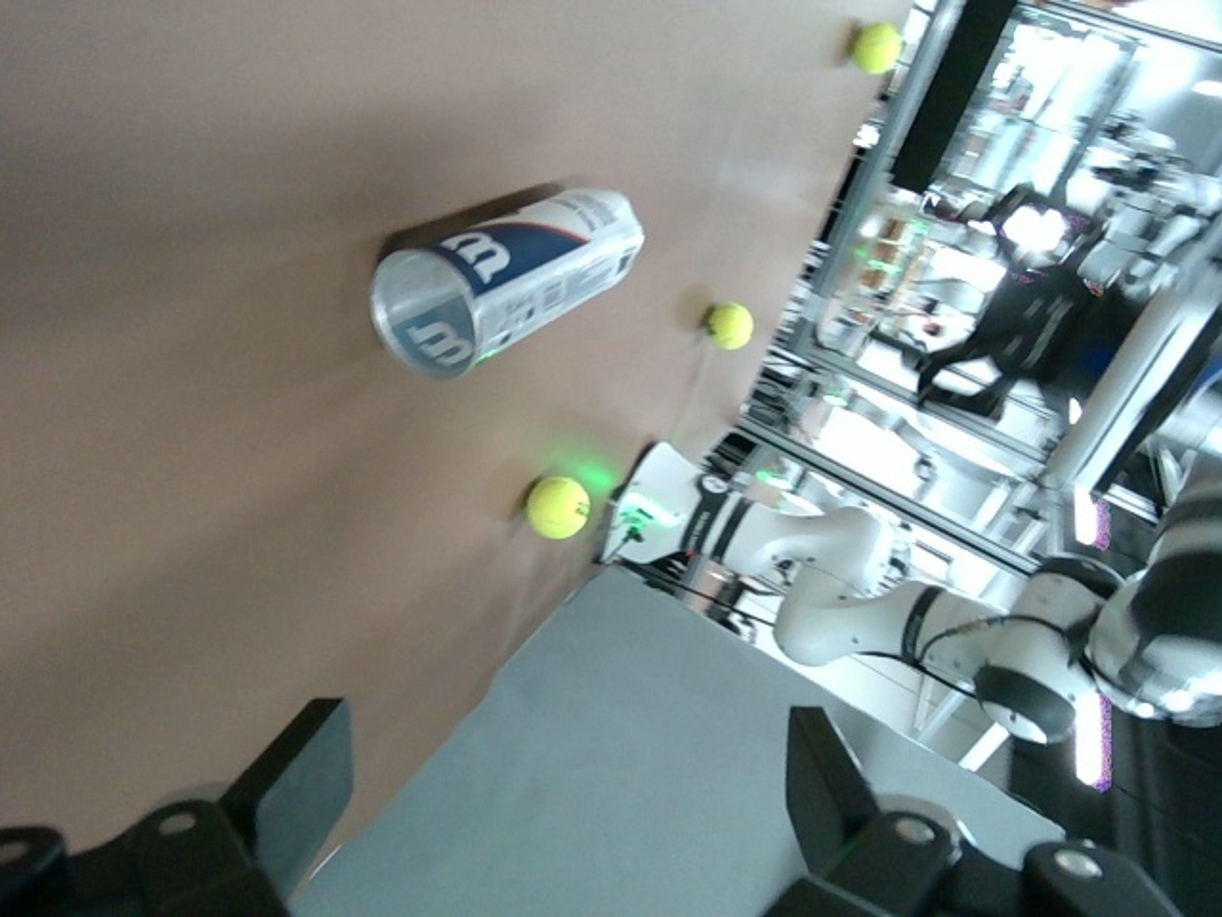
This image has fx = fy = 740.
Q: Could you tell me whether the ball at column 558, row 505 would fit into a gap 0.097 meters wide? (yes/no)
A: Yes
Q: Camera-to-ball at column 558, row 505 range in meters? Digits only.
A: 0.775
